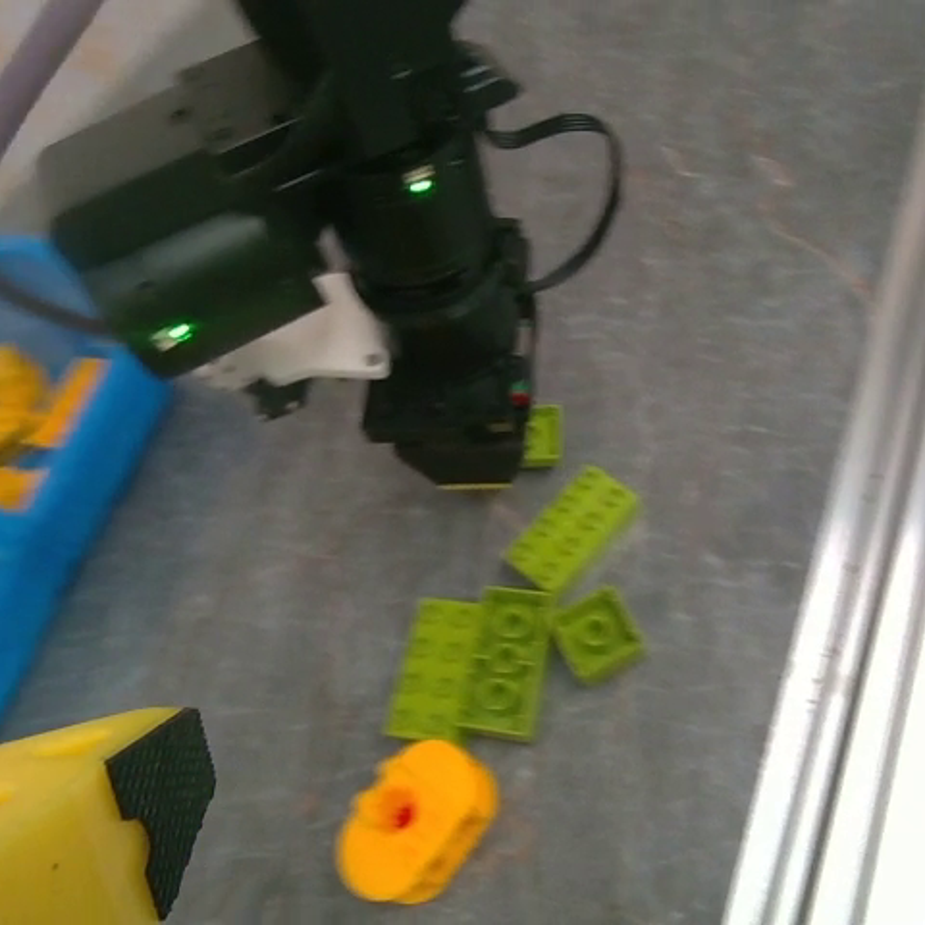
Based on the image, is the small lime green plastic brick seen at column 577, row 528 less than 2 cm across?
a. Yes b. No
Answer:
b
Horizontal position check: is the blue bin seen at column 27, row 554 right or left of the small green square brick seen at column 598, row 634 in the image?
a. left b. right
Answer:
a
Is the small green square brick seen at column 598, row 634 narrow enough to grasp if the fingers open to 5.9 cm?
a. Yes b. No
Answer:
a
